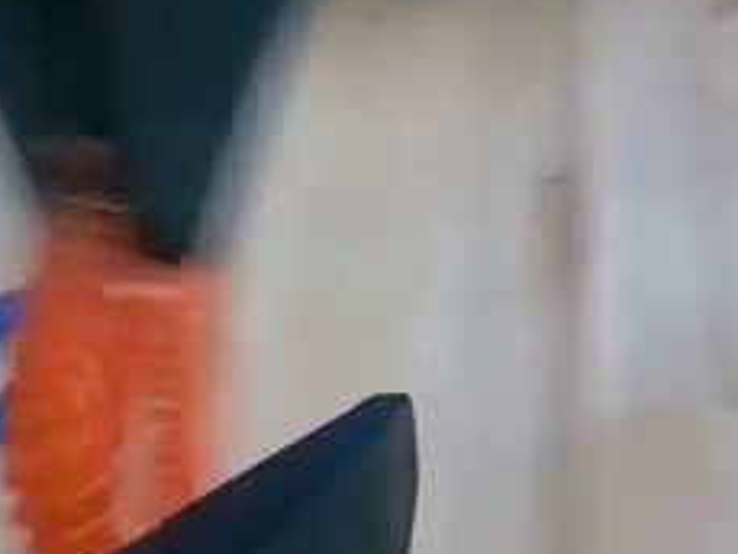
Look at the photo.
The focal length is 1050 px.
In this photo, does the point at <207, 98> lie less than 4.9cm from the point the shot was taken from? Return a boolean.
false
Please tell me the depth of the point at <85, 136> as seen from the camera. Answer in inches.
about 4.4in
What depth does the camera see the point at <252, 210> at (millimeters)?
about 327mm
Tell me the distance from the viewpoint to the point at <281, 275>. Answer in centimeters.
about 30.4cm
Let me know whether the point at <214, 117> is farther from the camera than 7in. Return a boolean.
false
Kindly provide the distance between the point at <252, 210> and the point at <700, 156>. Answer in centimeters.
about 13.4cm
